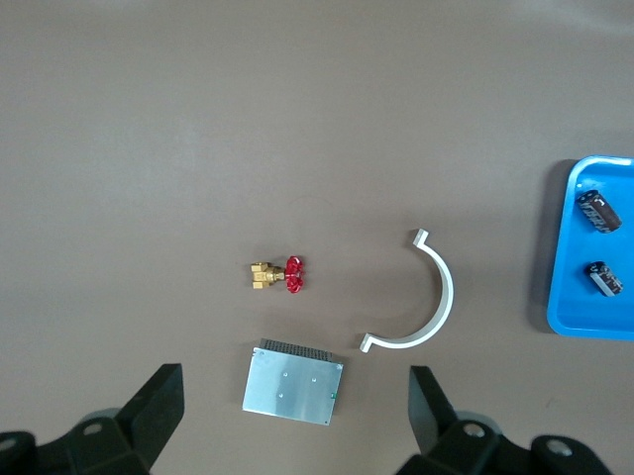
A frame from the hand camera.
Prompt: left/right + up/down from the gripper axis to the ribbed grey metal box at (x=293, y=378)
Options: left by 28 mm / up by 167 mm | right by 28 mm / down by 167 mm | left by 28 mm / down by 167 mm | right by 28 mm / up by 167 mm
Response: left by 28 mm / down by 167 mm

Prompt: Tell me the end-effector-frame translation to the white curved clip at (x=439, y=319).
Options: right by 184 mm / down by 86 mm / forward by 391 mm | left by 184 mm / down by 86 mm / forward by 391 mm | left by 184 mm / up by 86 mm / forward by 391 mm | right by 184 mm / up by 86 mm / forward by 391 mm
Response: right by 184 mm / down by 86 mm / forward by 391 mm

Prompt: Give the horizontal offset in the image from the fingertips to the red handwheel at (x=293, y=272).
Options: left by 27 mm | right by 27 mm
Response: left by 27 mm

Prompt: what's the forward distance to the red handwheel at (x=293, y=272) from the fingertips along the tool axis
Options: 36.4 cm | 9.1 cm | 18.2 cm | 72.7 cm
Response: 36.4 cm

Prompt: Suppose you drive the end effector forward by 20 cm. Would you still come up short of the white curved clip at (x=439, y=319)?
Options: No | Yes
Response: Yes

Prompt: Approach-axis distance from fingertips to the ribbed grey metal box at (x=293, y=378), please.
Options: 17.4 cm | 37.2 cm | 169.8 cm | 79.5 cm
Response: 37.2 cm

